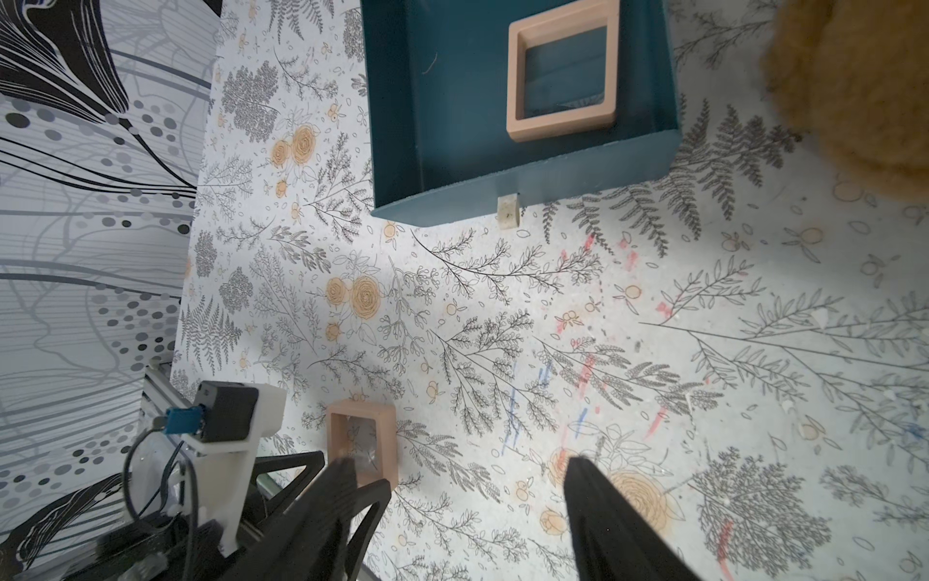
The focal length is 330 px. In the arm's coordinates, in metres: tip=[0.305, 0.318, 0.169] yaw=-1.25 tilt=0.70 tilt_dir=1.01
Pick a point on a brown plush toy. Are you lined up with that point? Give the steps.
Brown plush toy: at (830, 95)
Where the gripper would land if lowered vertically: (563, 379)
Error right in the image ≈ 0.119 m
Error up in the image ≈ 0.130 m
Image right, in the arm's axes = (cos(yaw), sin(yaw)) = (cos(-1.25), sin(-1.25)) = (0.315, -0.949)
Image up, in the arm's axes = (-sin(yaw), cos(yaw)) = (0.949, 0.315)
Move = error right × image right + error up × image up = 0.119 × (0.315, -0.949) + 0.130 × (0.949, 0.315) = (0.161, -0.072) m
Target = tip + move = (0.305, 0.318) + (0.161, -0.072) = (0.466, 0.246) m
Distance to move = √(0.161² + (-0.072)²) = 0.176 m
Lined up (within 0.02 m)? 0.176 ≥ 0.02, so no
